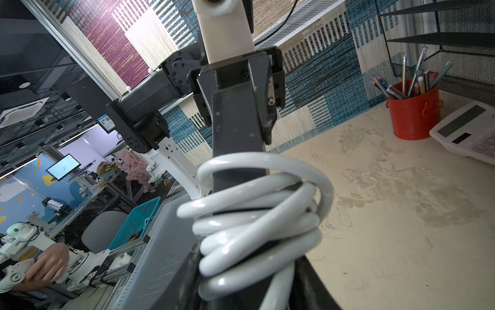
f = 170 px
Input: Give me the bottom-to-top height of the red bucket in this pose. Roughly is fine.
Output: 105 mm
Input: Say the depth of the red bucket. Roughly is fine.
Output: 417 mm
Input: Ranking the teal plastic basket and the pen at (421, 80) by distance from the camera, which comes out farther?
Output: the teal plastic basket
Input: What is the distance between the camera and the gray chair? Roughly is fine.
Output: 1081 mm
